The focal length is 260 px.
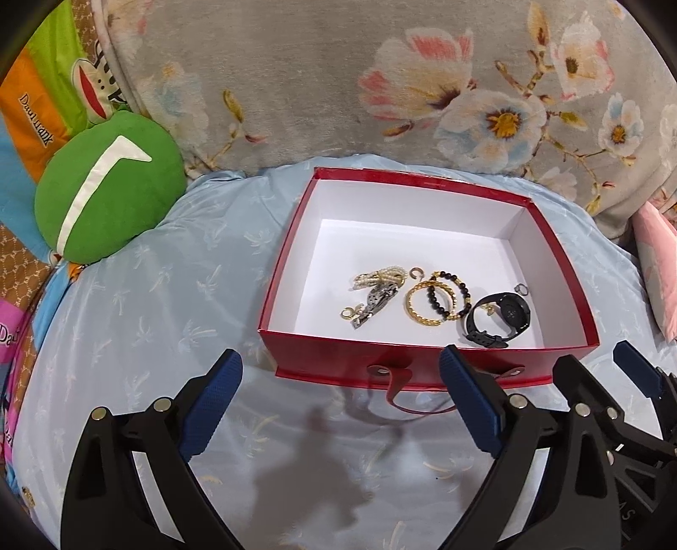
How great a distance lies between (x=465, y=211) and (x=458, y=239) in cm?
4.6

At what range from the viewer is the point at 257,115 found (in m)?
0.379

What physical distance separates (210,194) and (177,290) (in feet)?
0.716

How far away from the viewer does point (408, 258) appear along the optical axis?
1.129 ft

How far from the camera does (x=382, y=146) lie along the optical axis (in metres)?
0.431

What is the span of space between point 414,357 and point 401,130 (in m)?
0.383

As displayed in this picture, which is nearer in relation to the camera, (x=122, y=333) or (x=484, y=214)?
(x=122, y=333)

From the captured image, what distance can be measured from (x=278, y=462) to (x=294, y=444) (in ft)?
0.080

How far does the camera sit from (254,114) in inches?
14.88

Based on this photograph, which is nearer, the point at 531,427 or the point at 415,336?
the point at 531,427

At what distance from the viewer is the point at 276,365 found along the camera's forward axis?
0.251 metres

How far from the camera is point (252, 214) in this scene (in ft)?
1.291

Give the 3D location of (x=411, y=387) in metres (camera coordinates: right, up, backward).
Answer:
(0.073, -0.111, -0.233)

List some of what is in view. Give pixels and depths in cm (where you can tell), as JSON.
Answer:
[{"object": "black watch", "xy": [502, 320], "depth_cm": 27.8}, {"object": "black bead bracelet", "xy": [449, 292]}, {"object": "red box", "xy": [563, 258]}, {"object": "small ring", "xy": [523, 290]}, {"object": "grey floral blanket", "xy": [381, 76], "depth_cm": 30.8}, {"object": "gold bangle", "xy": [427, 303]}]

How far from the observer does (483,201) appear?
32.7 centimetres

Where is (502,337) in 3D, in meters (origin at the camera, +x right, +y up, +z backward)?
(0.196, -0.076, -0.262)

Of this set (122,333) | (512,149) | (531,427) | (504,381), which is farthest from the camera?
(512,149)

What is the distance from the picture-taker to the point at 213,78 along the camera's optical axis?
30.8cm
